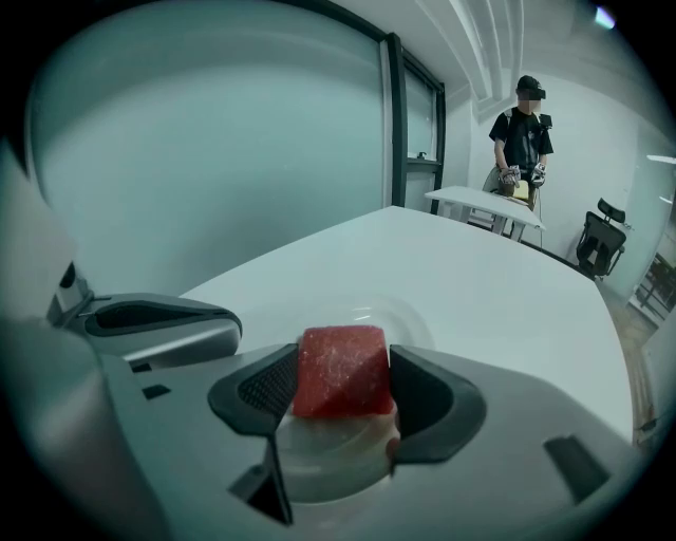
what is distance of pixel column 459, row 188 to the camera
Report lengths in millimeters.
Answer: 1007 mm from the camera.
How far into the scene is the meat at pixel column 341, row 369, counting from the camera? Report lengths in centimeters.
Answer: It's 8.2 cm away.
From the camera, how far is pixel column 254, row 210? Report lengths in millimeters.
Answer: Pixel column 254, row 210 sits about 550 mm away.
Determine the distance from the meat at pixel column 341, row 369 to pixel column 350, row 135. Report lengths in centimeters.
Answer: 95.0 cm
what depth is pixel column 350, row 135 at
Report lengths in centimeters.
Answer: Roughly 66.9 cm.
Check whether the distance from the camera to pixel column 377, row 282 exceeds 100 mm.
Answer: yes
